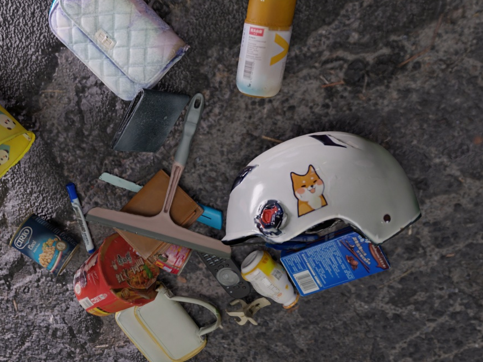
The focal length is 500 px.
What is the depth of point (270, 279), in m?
0.840
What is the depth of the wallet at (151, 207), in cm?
85.9
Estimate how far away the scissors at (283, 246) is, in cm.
83.2
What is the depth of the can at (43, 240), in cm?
96.7
